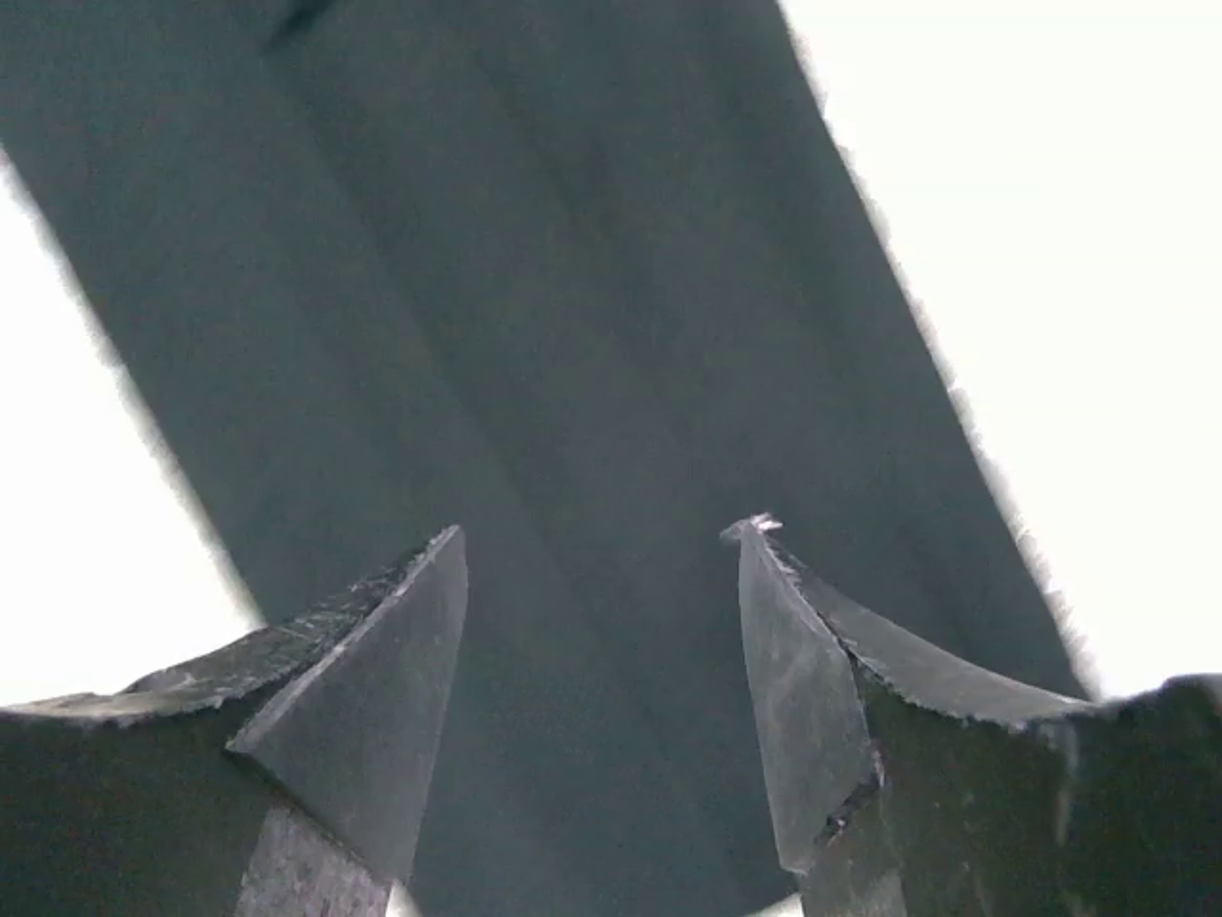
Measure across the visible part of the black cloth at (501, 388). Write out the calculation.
True span ≈ 26.8 cm
Opposite edges: (223, 542), (856, 194)
Span in pixels = √((856 − 223)² + (542 − 194)²) = 722 px
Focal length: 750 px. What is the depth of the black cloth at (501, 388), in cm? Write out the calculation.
Depth = focal length × true span / span in pixels = 750 × 26.8 / 722 = 27.8 cm
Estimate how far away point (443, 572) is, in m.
0.131
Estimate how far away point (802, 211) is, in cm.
28.0
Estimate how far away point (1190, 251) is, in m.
0.299
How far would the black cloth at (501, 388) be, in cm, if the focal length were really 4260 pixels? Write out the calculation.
Depth = focal length × true span / span in pixels = 4260 × 26.8 / 722 = 158.1 cm
